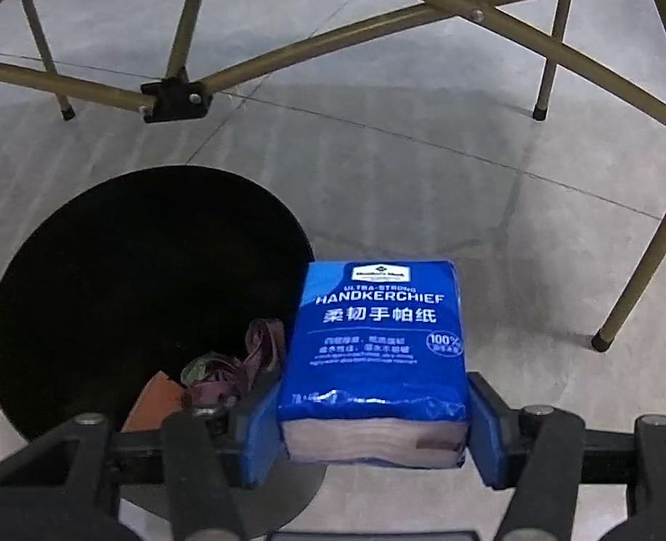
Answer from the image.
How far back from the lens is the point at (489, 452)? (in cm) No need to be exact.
10 cm
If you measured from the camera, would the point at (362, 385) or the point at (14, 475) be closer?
The point at (14, 475)
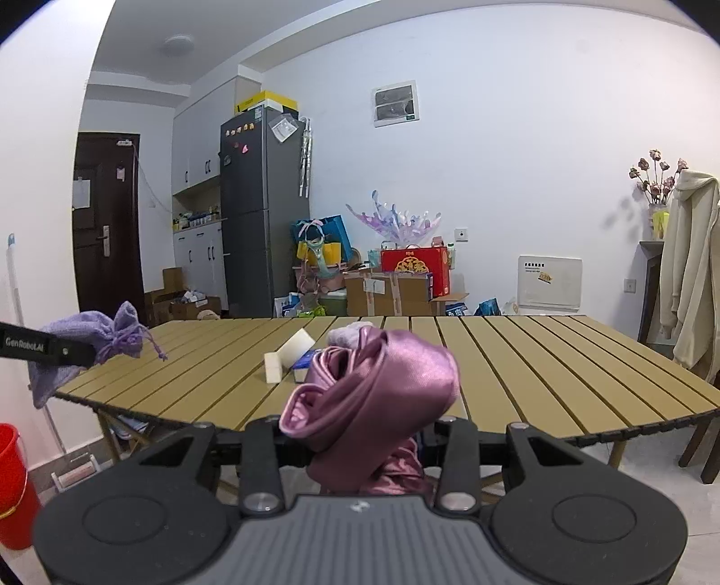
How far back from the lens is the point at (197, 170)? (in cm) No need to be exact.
288 cm
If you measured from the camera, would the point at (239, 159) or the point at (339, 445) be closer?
The point at (339, 445)
